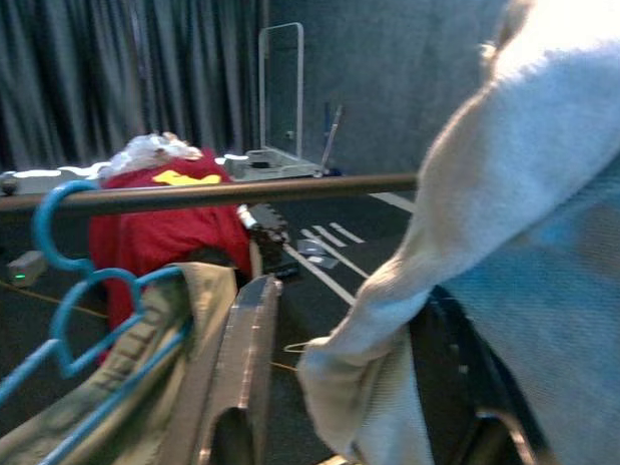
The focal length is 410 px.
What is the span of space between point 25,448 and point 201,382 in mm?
267

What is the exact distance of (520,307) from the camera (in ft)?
0.309

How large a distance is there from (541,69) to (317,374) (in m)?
0.096

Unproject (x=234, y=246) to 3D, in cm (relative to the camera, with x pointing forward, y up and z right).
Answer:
(114.6, -3.8, -21.1)

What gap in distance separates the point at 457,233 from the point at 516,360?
43mm

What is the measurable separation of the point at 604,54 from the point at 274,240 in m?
1.079

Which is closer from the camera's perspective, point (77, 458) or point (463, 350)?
point (463, 350)

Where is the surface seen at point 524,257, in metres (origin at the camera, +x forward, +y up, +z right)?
(0.088, -0.005, 0.047)

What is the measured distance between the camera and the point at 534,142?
7.2 centimetres

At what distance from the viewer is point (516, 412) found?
0.226ft

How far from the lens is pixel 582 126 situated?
0.232ft

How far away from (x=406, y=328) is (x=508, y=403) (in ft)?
0.088

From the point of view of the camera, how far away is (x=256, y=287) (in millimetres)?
103

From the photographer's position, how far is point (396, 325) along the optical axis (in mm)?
88

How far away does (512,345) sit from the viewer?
0.098 meters

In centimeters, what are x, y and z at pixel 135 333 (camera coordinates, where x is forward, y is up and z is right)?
(34.6, -8.6, -14.8)

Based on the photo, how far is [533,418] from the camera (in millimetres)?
67

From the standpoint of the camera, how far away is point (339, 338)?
3.75 inches

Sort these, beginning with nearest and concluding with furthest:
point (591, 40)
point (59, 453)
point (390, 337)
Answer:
point (591, 40) → point (390, 337) → point (59, 453)

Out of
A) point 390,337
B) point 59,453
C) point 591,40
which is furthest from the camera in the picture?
point 59,453

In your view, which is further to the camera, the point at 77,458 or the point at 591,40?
the point at 77,458

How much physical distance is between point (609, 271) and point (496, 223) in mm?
37

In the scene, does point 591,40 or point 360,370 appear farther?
point 360,370
